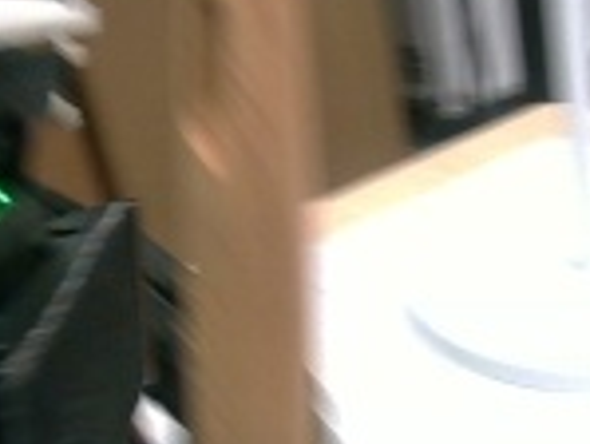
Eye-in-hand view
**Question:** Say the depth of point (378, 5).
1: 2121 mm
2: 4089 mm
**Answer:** 1

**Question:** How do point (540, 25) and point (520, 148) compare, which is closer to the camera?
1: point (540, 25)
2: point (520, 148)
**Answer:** 2

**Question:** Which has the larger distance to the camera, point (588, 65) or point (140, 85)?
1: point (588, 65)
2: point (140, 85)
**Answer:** 2

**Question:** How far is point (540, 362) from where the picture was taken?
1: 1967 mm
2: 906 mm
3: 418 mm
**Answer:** 3

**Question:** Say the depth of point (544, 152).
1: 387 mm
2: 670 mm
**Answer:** 2

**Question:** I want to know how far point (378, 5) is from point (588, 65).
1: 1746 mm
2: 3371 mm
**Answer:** 1

